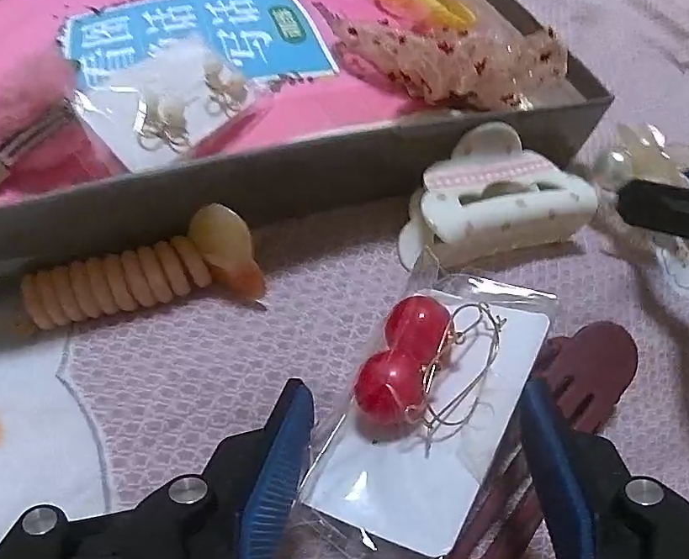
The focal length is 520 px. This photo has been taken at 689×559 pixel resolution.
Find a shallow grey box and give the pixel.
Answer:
(246, 203)

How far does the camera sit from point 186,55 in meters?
0.179

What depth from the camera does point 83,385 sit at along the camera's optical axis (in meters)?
0.129

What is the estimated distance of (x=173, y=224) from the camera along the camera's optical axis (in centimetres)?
14.5

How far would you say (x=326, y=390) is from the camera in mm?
141

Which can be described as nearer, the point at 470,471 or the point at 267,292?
the point at 470,471

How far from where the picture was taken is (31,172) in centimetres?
15.7

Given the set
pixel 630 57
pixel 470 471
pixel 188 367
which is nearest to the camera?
pixel 470 471

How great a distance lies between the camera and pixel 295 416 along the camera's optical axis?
0.108 meters

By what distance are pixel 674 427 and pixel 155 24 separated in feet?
0.919

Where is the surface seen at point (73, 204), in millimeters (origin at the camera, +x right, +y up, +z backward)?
(-71, 19, -121)

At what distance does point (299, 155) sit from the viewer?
144 millimetres

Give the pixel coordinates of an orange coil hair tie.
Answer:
(135, 272)

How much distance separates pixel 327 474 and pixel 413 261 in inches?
3.10

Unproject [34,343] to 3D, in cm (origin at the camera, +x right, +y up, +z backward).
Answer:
(-9.2, -1.9, -13.3)

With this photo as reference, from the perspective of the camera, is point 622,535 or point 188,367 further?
point 188,367

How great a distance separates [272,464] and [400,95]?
0.594ft

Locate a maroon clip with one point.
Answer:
(522, 489)

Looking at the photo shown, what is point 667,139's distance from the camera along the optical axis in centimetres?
25.4

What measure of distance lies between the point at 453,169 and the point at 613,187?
76mm
